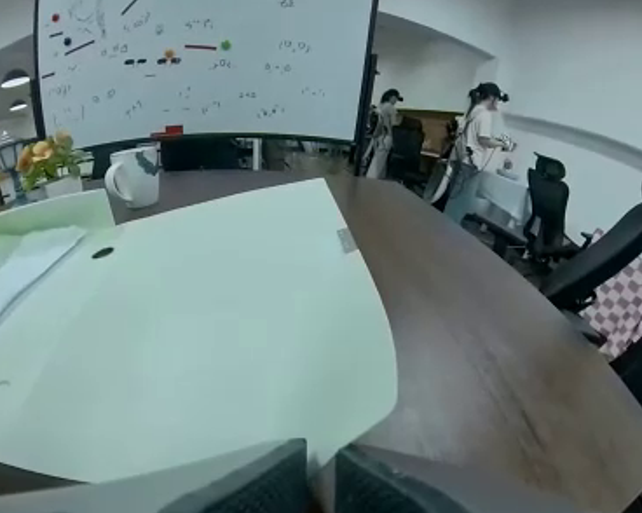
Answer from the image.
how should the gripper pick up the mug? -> close gently on the handle or the rim and keep it upright in case there's something in it.
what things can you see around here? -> there's an open pale green folder with white paper, a mug, orange flowers, a whiteboard, office chairs and two people in the back.
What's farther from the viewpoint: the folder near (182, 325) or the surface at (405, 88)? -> The surface at (405, 88).
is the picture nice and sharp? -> not really, it's a bit soft and grainy, especially in the background.
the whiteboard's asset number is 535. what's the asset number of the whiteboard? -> it's 535.
